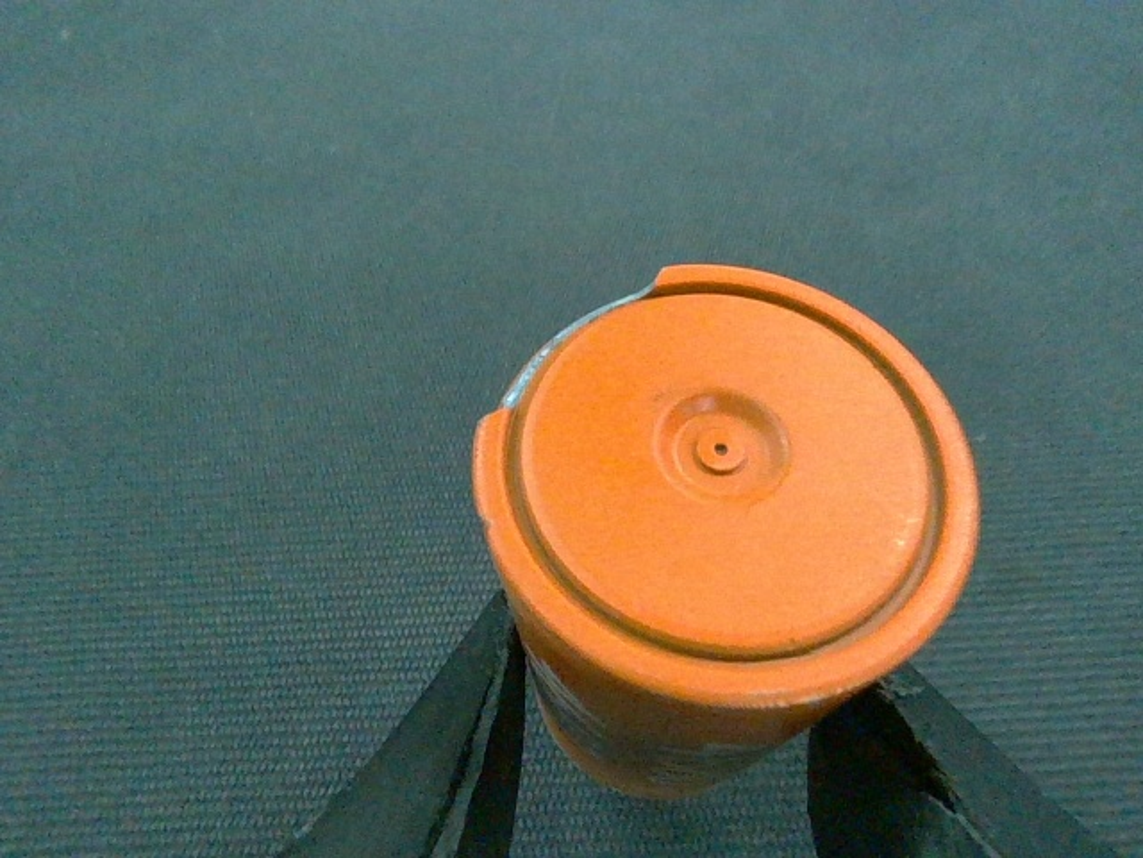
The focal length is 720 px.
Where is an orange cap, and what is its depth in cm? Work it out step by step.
Pixel: (724, 474)
Opposite edges: (590, 317), (836, 703)
Span in the image = √((836 − 590)² + (703 − 317)²) = 458 px
Real span ≈ 4.1 cm
Depth = focal length × real span / span in the image = 720 × 4.1 / 458 = 6.4 cm
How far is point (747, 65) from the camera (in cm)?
31.7
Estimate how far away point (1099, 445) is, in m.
0.188
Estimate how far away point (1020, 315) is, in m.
0.217
